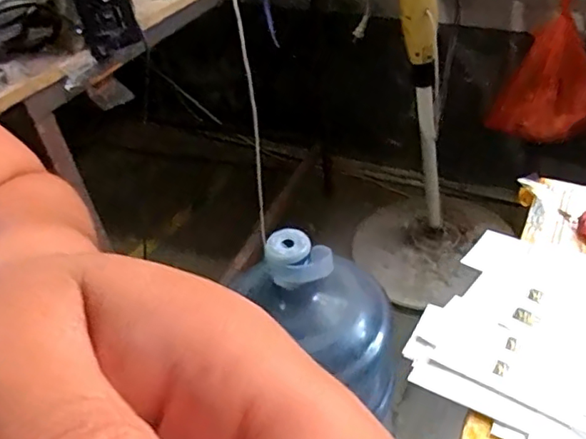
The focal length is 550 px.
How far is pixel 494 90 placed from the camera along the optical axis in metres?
1.22

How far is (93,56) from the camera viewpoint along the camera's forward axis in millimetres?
653

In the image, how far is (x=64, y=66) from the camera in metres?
0.62

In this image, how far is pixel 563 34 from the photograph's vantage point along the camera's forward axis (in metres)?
1.05

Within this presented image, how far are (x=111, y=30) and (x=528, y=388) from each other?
590mm

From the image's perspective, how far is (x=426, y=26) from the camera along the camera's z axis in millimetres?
981

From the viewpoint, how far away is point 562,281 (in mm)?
261

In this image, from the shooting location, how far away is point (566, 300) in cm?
25.3

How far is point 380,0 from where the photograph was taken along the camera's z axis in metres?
1.31

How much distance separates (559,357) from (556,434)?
0.120ft

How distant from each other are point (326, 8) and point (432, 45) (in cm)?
42.9

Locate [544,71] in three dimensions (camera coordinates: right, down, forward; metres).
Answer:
(0.530, -0.312, 1.094)

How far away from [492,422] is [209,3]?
2.522ft

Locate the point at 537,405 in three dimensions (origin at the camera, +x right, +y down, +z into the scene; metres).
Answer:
(0.098, 0.074, 0.216)

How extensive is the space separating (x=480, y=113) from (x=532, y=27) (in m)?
0.23

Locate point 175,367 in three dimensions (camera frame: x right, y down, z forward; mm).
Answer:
(-18, 23, 90)

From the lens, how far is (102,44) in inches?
25.47
